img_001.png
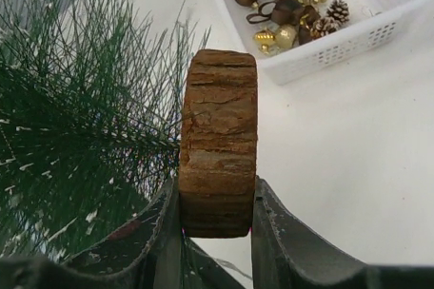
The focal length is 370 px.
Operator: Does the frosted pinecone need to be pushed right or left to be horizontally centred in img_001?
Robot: left
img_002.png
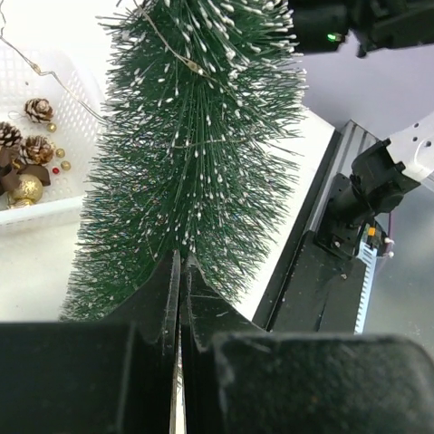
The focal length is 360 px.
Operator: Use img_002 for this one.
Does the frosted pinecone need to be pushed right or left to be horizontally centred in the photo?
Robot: right
